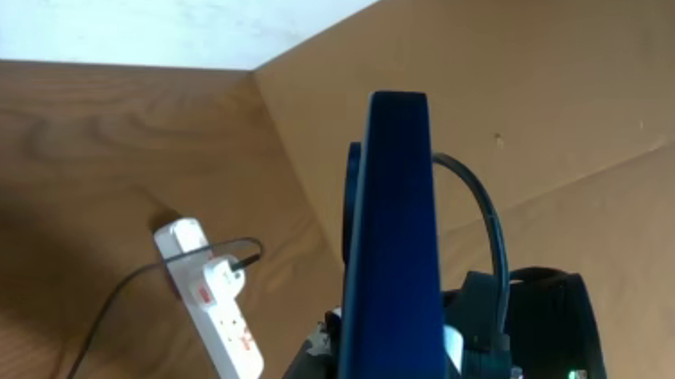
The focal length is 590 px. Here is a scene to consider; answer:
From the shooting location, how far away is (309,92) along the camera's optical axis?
3.438 feet

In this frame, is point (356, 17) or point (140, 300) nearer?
point (140, 300)

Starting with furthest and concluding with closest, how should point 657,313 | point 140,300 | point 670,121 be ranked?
point 657,313, point 670,121, point 140,300

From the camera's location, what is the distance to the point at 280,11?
820 millimetres

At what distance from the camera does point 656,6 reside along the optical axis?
80.4cm

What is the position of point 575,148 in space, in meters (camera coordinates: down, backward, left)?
(-0.066, -0.902, -0.380)

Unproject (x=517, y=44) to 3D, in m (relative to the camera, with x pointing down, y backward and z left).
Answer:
(-0.229, -0.892, -0.285)

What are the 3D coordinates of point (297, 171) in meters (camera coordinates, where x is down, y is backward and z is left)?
(-0.034, -1.088, 0.072)

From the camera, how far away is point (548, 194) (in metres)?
0.937

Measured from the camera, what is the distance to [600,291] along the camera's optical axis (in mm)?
936

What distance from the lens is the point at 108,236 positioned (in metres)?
0.619

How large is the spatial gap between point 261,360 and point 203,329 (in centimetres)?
8.8

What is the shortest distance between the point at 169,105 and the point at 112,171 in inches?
7.03

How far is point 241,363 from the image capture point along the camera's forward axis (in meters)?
0.689

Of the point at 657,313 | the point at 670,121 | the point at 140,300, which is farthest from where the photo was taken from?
the point at 657,313

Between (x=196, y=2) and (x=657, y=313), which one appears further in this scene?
(x=657, y=313)

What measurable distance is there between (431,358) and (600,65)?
90.4cm

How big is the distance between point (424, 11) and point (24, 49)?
590 mm

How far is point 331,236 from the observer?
42.99 inches

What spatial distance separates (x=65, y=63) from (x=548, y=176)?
70.9 cm

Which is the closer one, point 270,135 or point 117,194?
point 117,194

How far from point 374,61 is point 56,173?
0.560 meters

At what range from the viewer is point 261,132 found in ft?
3.365
